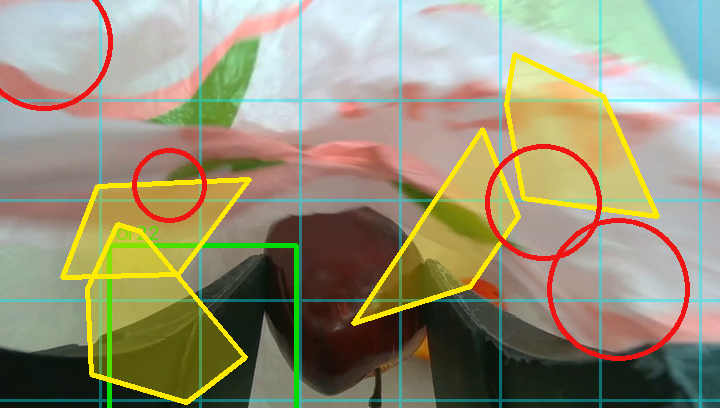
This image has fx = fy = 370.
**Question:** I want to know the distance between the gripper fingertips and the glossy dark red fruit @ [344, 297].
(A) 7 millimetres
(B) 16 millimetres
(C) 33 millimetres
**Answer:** C

